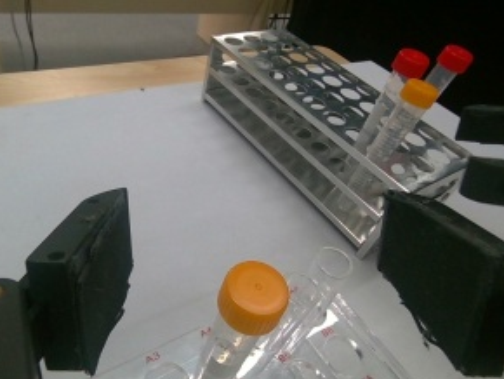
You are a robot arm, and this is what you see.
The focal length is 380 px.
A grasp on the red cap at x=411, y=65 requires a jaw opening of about 2.0cm.
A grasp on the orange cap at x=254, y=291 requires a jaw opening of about 1.9cm.
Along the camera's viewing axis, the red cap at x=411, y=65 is 24.8cm out.
